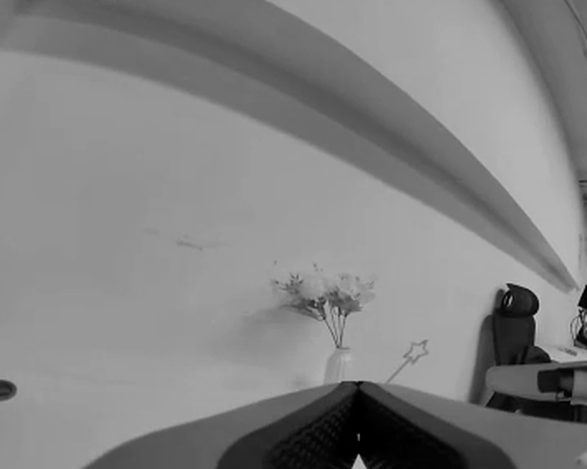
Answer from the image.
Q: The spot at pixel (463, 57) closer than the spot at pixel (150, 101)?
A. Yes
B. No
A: B
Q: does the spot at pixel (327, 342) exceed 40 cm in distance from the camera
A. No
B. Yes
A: B
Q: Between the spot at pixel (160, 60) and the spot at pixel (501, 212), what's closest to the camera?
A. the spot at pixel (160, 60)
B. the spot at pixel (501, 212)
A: A
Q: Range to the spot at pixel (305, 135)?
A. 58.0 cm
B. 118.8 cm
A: A
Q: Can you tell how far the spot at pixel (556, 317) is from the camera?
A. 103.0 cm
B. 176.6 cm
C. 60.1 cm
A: B
